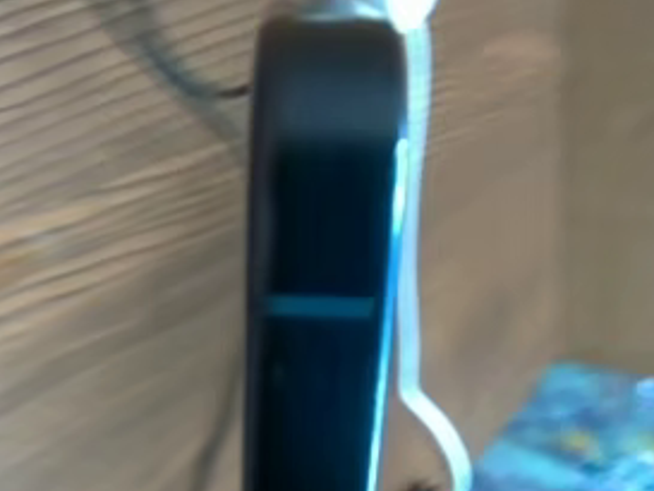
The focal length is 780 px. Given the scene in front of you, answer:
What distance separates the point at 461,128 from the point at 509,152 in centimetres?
12.9

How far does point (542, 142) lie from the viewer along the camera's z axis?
915mm

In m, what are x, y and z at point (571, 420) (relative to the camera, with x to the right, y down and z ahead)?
(0.342, 0.248, 1.114)

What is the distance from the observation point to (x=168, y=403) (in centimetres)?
42.9

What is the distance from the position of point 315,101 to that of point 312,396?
2.2 centimetres

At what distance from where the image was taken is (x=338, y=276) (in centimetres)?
5.9

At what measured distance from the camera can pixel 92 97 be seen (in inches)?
14.46

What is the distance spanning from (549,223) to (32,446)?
2.449 feet

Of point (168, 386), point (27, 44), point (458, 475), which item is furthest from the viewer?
point (458, 475)

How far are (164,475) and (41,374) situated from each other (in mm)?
113

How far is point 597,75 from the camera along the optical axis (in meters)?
0.93

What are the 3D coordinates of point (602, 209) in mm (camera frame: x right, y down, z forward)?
(330, -41, 981)

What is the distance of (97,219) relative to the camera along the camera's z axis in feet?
1.23

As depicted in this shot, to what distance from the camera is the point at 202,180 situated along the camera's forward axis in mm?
437

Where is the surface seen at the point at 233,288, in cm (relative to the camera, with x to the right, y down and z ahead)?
(-5.7, 2.6, 46.9)

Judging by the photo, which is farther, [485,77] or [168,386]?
[485,77]

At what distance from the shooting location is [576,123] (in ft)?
3.17

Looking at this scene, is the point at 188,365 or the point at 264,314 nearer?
the point at 264,314

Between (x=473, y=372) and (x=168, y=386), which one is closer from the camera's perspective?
(x=168, y=386)

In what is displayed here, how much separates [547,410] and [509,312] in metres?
0.31

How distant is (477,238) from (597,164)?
266 millimetres

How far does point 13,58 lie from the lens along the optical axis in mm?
329

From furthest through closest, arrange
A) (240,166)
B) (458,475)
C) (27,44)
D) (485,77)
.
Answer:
(458,475)
(485,77)
(240,166)
(27,44)
